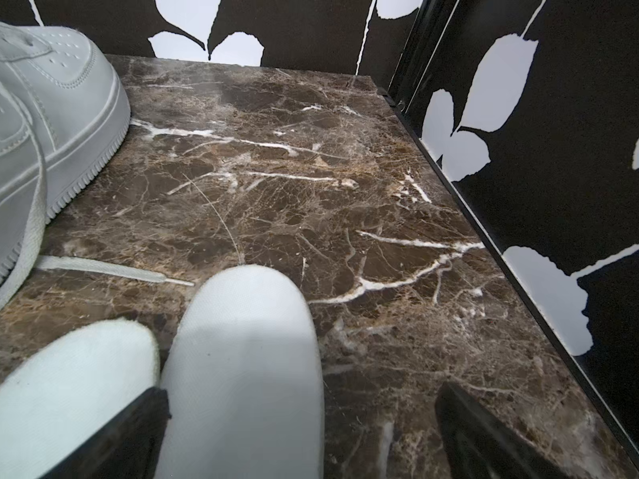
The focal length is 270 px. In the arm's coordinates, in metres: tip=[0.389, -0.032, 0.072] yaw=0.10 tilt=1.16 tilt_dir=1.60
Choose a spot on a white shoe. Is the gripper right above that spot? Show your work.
White shoe: pixel (0, 124)
Spot straight below the gripper: (287, 416)
Offset right in the picture ≈ -0.164 m
Offset up in the picture ≈ 0.115 m
Picture right, in the arm's axes = (cos(yaw), sin(yaw)) = (cos(0.10), sin(0.10)) = (0.995, 0.100)
Picture up, in the arm's axes = (-sin(yaw), cos(yaw)) = (-0.100, 0.995)
Move = offset right · picture right + offset up · picture up = -0.164 · (0.995, 0.100) + 0.115 · (-0.100, 0.995) = (-0.175, 0.098) m
Target = tip + move = (0.389, -0.032) + (-0.175, 0.098) = (0.214, 0.066) m
Distance to move = √((-0.175)² + 0.098²) = 0.201 m
Lined up (within 0.02 m)? 0.201 ≥ 0.02, so no
